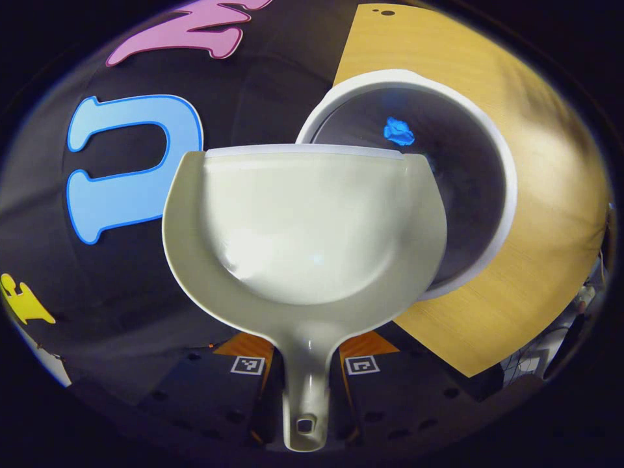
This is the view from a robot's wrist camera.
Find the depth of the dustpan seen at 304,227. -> 0.114 metres
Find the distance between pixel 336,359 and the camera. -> 0.077 metres
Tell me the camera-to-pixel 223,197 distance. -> 0.107 metres
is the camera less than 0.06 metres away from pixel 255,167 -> no
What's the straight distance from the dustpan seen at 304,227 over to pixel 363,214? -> 0.034 metres
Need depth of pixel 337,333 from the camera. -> 0.101 metres
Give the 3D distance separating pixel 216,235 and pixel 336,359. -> 0.098 metres
